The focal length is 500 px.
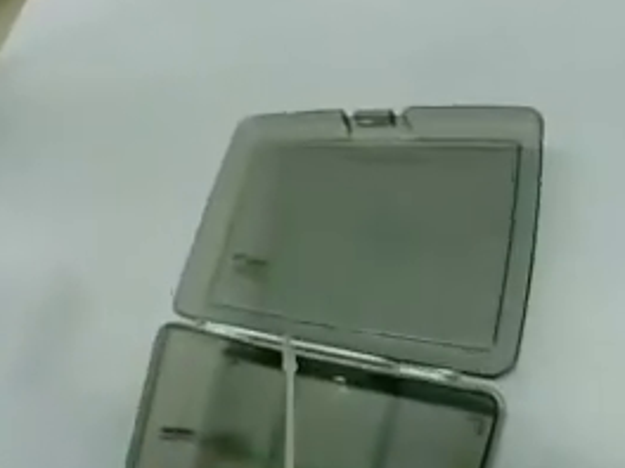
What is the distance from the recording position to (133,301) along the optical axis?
311mm

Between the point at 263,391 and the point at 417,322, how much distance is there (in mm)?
96

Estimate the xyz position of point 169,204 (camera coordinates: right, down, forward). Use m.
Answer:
(-0.095, -0.021, 0.326)

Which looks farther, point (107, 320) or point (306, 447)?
point (107, 320)

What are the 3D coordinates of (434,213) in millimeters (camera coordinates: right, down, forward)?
(52, -9, 211)

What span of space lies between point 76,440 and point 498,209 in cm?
30.0

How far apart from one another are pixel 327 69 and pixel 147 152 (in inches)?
5.87

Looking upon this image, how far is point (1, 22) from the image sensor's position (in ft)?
10.198

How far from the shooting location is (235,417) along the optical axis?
24.6 cm

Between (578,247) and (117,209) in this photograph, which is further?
(117,209)

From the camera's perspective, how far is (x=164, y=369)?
0.748ft

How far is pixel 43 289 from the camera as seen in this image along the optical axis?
368 mm

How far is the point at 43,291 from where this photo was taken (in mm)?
367

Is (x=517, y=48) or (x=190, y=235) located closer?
(x=517, y=48)

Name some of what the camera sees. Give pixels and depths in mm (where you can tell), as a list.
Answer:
- divider [287, 436]
- box [346, 296]: 212 mm

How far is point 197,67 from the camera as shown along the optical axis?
36.6 cm

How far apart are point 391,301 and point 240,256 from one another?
0.273ft

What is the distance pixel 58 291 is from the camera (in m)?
0.357
